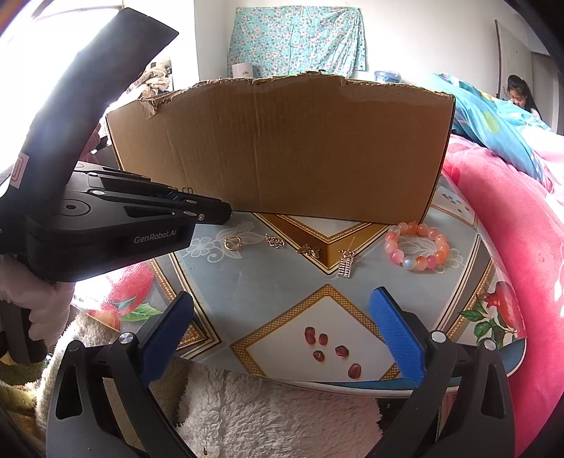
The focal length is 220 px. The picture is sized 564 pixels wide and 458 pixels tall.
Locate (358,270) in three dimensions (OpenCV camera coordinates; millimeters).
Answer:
(51, 24, 132)

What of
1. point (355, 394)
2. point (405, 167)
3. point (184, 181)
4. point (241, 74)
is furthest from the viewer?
point (241, 74)

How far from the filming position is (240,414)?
0.077m

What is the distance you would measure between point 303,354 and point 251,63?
7.408 feet

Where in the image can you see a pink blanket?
(511, 247)

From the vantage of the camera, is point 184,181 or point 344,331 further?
point 184,181

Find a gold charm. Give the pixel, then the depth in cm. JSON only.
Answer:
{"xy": [309, 250], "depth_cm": 14.8}

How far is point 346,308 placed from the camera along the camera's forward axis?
0.112 metres

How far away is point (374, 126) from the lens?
116 millimetres

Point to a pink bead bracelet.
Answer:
(418, 247)

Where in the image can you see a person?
[518, 95]

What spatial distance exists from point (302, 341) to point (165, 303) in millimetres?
85

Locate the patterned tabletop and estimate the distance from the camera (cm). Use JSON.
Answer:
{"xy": [268, 292], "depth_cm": 12.4}

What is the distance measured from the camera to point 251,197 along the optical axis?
0.572ft

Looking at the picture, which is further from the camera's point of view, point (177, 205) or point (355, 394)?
point (177, 205)

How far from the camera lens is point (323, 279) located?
12.9cm

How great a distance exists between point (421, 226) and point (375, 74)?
80.14 inches

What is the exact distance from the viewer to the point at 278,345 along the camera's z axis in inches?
3.85

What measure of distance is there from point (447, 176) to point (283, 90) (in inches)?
11.72

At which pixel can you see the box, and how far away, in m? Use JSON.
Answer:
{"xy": [282, 148], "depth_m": 0.141}

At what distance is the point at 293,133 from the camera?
0.433 ft

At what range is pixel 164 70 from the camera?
4.859 ft

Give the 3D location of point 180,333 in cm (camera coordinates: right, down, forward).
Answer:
(-4.8, 4.9, 9.0)
